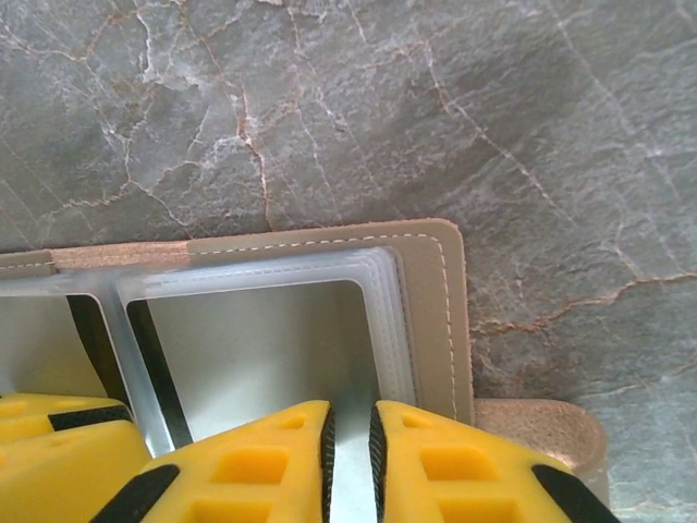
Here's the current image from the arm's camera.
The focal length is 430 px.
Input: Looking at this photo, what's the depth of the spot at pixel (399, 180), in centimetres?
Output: ~8.2 centimetres
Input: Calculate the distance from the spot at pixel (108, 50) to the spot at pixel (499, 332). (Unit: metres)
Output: ~0.101 metres
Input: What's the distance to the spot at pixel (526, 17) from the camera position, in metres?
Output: ~0.068 metres
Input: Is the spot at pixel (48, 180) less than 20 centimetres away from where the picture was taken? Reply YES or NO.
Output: YES
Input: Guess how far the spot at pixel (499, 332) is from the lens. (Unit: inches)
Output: ~3.4 inches
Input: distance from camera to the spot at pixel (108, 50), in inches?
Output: ~3.5 inches
